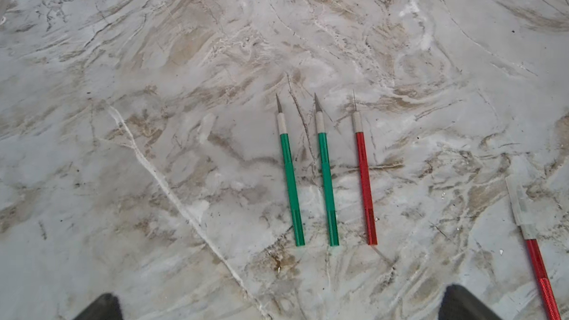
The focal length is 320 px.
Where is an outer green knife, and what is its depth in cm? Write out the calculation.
Pixel: (282, 124)
Endpoints: (278, 97), (300, 246)
Span in pixels = sqrt((300 - 278)^2 + (246 - 97)^2) = 151 px
Actual span ≈ 13.0 cm
Depth = focal length * actual span / span in pixels = 320 * 13.0 / 151 = 27.5 cm
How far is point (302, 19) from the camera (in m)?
0.355
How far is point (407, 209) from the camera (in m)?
0.277
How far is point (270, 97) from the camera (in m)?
0.318
